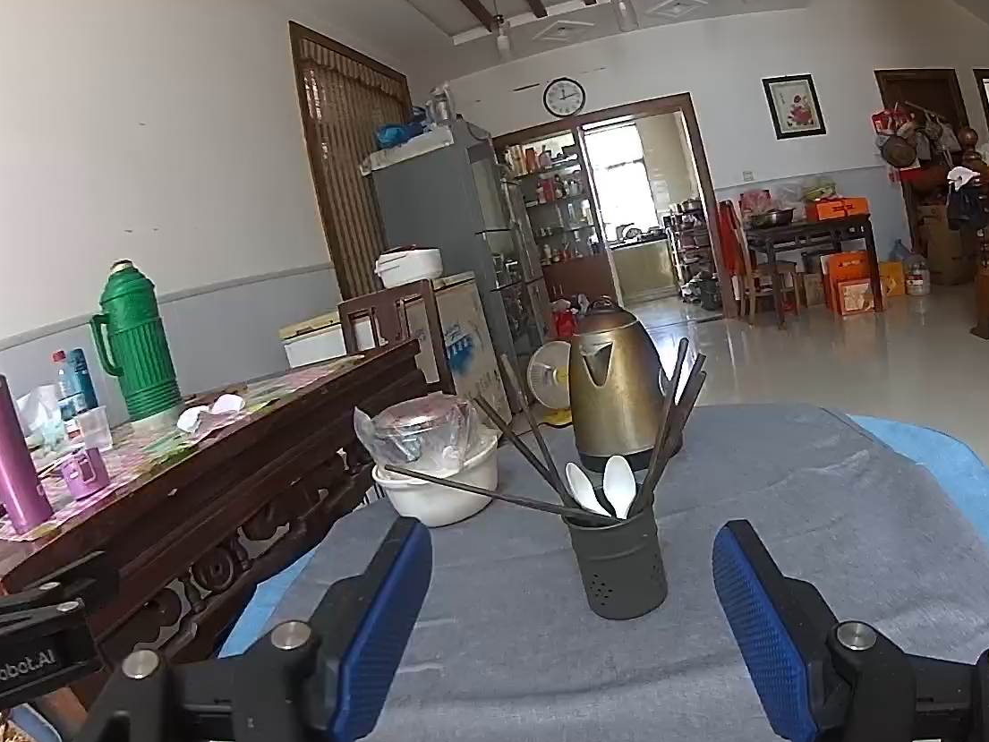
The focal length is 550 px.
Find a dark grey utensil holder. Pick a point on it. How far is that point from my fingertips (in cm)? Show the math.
Where the fingertips would meet: at (570, 530), depth: about 12.9 cm
Dark grey utensil holder: at (619, 559), depth: about 43.5 cm
Ahead = object depth - fingertip depth = 43.5 - 12.9 = 30.6 cm
Right of the fingertips: about 4.4 cm
Down from the fingertips: about 11.3 cm
Distance = sqrt(ahead^2 + right^2 + down^2) = sqrt(30.6^2 + 4.4^2 + 11.3^2) = 32.9 cm
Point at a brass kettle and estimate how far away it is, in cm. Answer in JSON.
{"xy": [614, 373], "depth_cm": 72.6}
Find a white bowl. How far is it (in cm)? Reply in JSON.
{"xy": [430, 502], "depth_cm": 68.3}
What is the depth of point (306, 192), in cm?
240.7
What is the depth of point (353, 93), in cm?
293.7
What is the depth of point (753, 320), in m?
4.12
